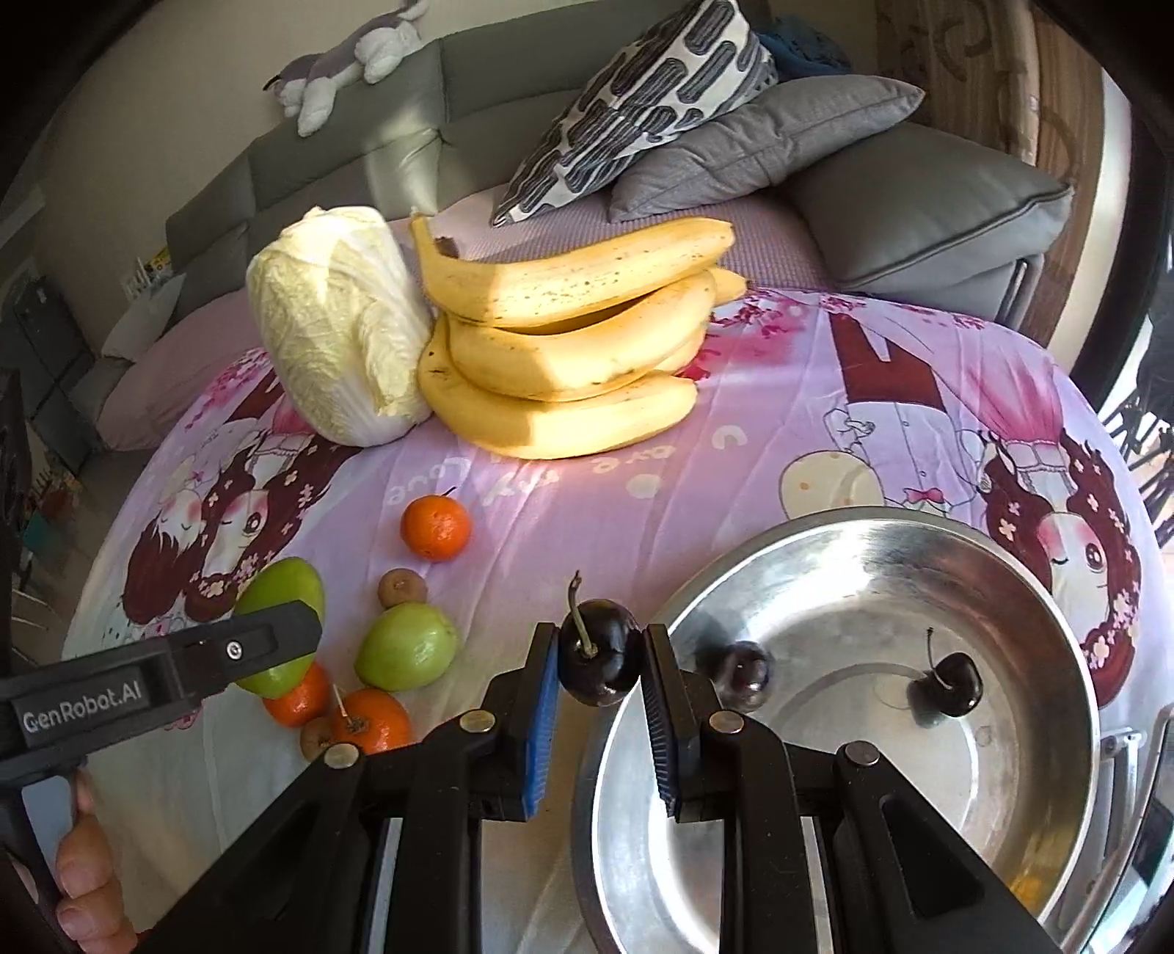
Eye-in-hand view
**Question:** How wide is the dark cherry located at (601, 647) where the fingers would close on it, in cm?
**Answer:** 2.2 cm.

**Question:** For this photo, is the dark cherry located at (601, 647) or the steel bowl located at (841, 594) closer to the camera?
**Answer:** The dark cherry.

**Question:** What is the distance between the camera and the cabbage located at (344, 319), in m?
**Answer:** 0.195 m.

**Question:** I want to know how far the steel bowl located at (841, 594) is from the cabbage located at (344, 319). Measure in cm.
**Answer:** 28.3 cm.

